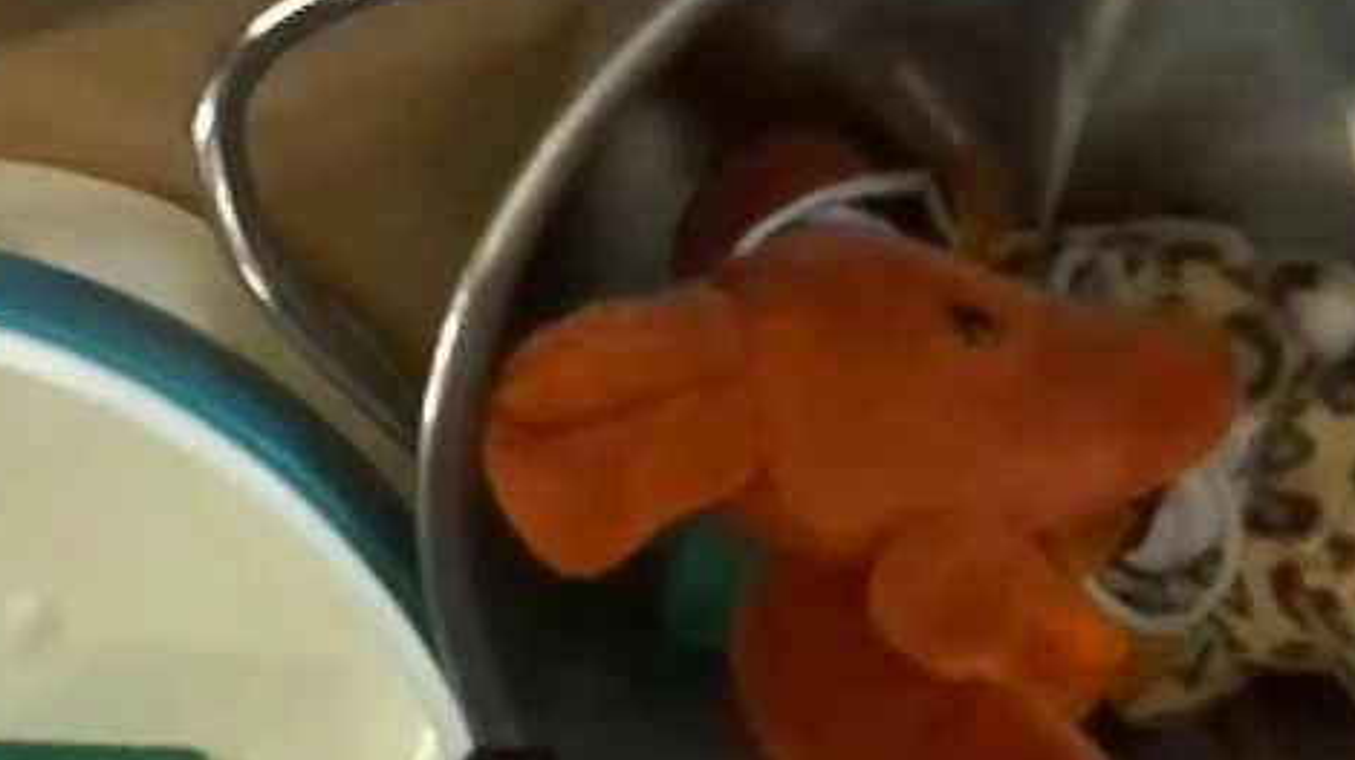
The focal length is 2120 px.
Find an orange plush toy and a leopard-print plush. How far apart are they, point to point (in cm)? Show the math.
Orange plush toy: pixel (917, 417), depth ≈ 19.1 cm
Leopard-print plush: pixel (1353, 605), depth ≈ 22.0 cm
Difference across the image ≈ 5.2 cm
Depth difference = 22.0 − 19.1 = 2.9 cm
Straight-line distance = √(difference across the image² + depth difference²) = √(5.2² + 2.9²) = 6.0 cm
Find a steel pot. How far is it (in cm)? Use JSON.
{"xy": [1313, 4], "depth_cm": 20.5}
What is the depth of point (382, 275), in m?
0.239
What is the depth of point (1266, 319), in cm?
21.4
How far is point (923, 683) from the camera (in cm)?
19.8
